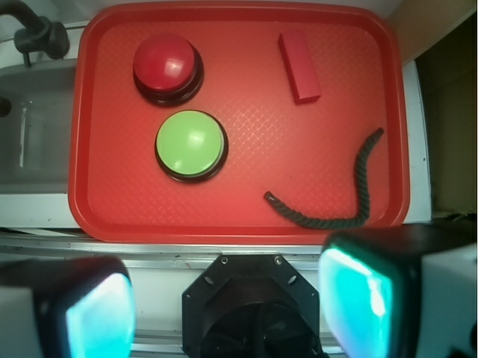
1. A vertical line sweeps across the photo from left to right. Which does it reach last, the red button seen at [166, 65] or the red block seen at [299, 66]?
the red block
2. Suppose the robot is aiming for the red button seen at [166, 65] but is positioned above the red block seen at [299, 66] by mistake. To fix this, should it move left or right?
left
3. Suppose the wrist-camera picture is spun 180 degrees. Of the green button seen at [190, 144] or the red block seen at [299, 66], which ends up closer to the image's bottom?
the red block
